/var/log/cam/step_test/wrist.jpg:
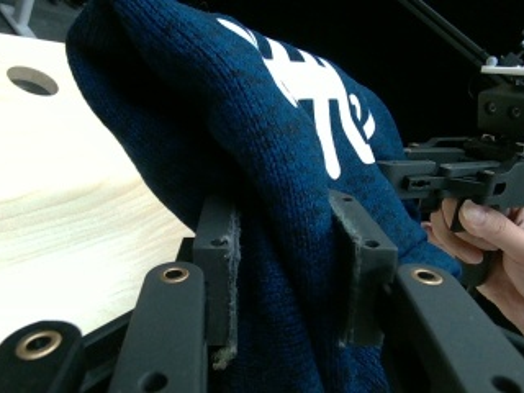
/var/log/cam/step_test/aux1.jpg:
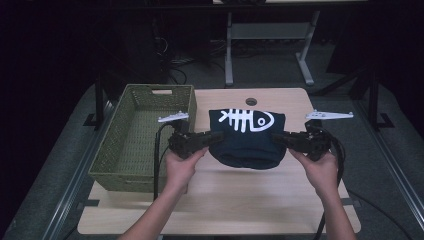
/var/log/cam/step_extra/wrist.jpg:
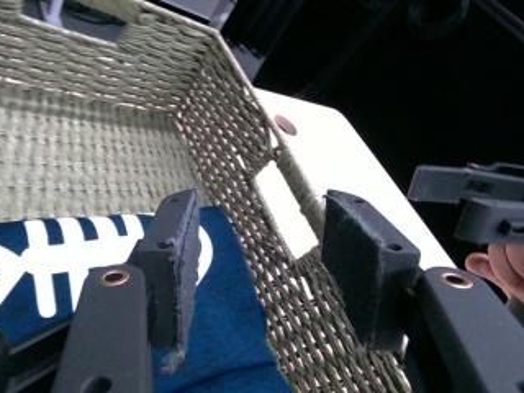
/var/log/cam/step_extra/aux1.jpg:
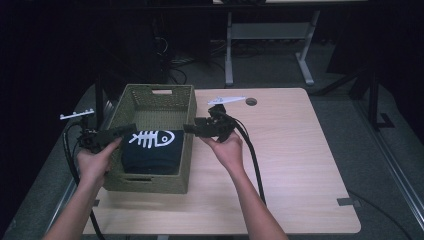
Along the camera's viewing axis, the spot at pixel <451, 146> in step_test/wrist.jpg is 11.4in out.
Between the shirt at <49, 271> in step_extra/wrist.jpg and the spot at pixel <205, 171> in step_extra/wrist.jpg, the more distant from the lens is the spot at pixel <205, 171> in step_extra/wrist.jpg.
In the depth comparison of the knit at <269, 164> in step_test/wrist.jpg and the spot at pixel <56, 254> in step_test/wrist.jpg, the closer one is the knit at <269, 164> in step_test/wrist.jpg.
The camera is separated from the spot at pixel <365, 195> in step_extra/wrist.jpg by 24.1in.
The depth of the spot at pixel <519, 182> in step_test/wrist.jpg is 8.6in.
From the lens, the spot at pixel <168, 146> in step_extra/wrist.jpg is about 14.9in away.
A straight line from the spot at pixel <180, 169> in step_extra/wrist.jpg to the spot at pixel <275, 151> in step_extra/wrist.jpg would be 4.8in long.
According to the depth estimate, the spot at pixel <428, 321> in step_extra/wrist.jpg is 2.6in from the camera.
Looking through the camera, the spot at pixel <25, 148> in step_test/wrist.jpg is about 12.3in away.
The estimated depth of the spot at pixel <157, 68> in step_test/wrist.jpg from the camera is 3.4in.
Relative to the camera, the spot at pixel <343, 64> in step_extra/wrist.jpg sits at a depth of 68.0in.
